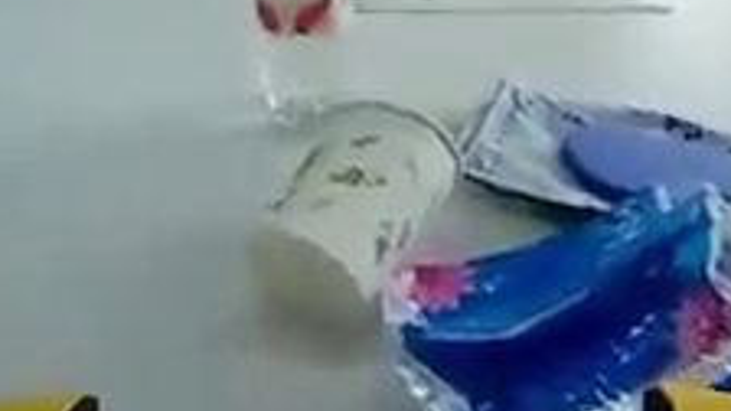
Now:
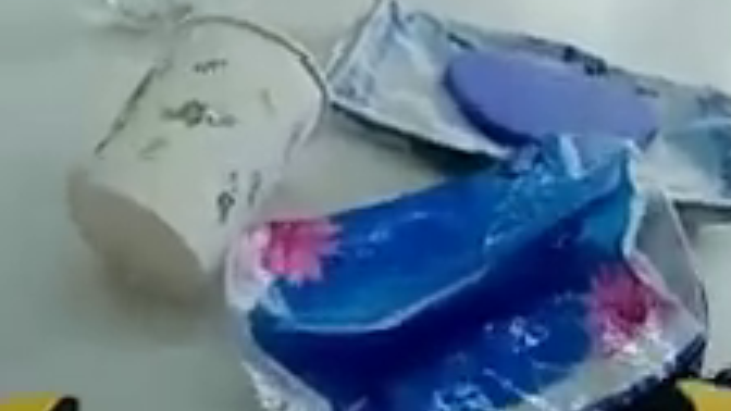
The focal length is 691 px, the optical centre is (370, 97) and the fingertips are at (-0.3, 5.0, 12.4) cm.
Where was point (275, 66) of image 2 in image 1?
[418, 140]
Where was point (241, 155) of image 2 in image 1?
[393, 209]
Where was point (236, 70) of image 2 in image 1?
[386, 143]
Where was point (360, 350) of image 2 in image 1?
[489, 356]
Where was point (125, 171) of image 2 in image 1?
[301, 219]
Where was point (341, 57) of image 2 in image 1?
[470, 136]
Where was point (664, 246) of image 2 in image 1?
out of view
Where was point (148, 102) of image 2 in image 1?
[315, 170]
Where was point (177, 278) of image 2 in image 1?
[343, 308]
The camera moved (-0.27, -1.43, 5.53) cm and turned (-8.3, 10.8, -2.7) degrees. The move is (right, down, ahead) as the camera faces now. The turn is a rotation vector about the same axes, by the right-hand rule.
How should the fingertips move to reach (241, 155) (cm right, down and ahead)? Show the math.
Match in image 1: (393, 209)
Lens distortion: small
Without the rotation = (393, 209) rotated by (8.3, -10.8, 2.7) degrees = (259, 106)
Parallax in y = 106 − 155 = -49 px
Pixels from centre = 106 − 97 = 9 px
Depth = (focal length × move down − pixels from centre × move ahead) ÷ parallax = (691 × (-1.43) − 9 × 5.53) ÷ (-49) = (-988.13 − 49.77) ÷ (-49) = -1037.9 ÷ (-49) = 21.2 cm
Right of the camera = (x − centre x) × depth ÷ focal length = (241 − 370) × 21.2 ÷ 691 = -4.0 cm
Down from the camera = (y − centre y) × depth ÷ focal length = (155 − 97) × 21.2 ÷ 691 = 1.8 cm
From the fingertips = (right, down, depth) − fingertips = (-4.0, 1.8, 21.2) − (-0.3, 5.0, 12.4) = (-3.7, -3.2, 8.8) cm
Would the fingertips close on that exact spot? no
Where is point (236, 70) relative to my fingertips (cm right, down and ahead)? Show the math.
Match in image 1: (386, 143)
Lens distortion: small
Without the rotation = (386, 143) rotated by (8.3, -10.8, 2.7) degrees = (255, 40)
Parallax in y = 40 − 70 = -30 px
Pixels from centre = 40 − 97 = -57 px
Depth = (focal length × move down − pixels from centre × move ahead) ÷ parallax = (691 × (-1.43) − (-57) × 5.53) ÷ (-30) = (-988.13 − (-315.21)) ÷ (-30) = -672.92 ÷ (-30) = 22.4 cm
Right of the camera = (x − centre x) × depth ÷ focal length = (236 − 370) × 22.4 ÷ 691 = -4.3 cm
Down from the camera = (y − centre y) × depth ÷ focal length = (70 − 97) × 22.4 ÷ 691 = -0.9 cm
From the fingertips = (right, down, depth) − fingertips = (-4.3, -0.9, 22.4) − (-0.3, 5.0, 12.4) = (-4.0, -5.9, 10.0) cm
Would the fingertips close on that exact spot? no
